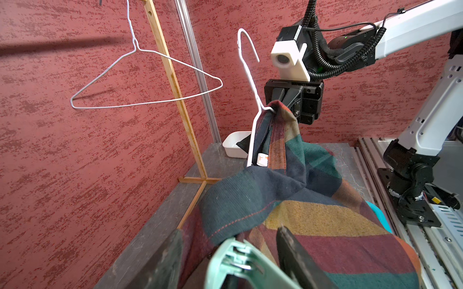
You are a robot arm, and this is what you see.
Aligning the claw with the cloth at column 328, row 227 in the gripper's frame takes 11 cm right and 7 cm down.
